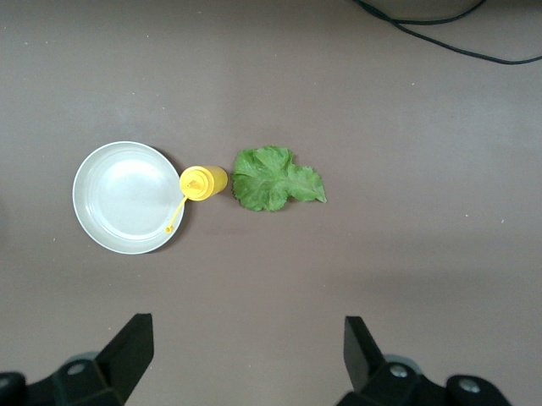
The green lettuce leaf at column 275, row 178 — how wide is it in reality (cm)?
14
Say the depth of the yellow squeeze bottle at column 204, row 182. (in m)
0.43
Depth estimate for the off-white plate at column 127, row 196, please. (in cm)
58
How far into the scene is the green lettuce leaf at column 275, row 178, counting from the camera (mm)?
557
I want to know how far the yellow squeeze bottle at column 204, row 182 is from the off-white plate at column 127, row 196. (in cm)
23
